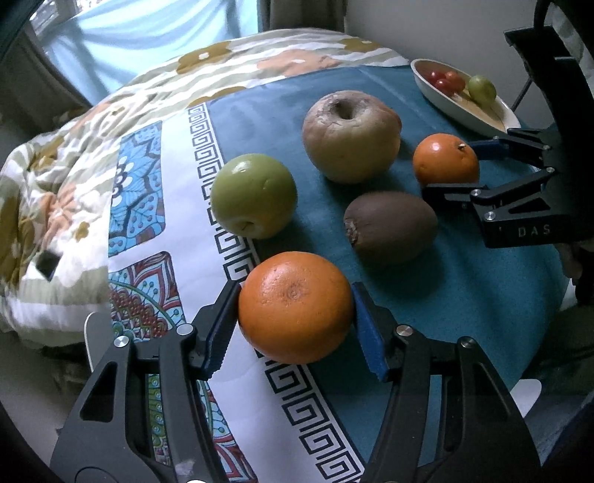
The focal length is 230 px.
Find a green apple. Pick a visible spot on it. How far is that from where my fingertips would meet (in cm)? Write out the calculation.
Where the fingertips would meet: at (295, 287), depth ≈ 13.1 cm
Green apple: at (254, 190), depth ≈ 12.2 cm
Ahead = object depth − fingertip depth = 12.2 − 13.1 = -0.9 cm
Right of the fingertips ≈ -2.2 cm
Down from the fingertips ≈ -5.5 cm
Straight-line distance = √(ahead² + right² + down²) = √((-0.9)² + (-2.2)² + (-5.5)²) = 6.0 cm
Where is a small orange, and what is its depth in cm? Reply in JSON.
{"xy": [296, 299], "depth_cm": 9.2}
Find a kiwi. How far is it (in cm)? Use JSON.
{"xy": [388, 227], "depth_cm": 12.2}
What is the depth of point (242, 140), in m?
0.207
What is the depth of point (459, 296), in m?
0.130
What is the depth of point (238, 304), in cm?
10.1
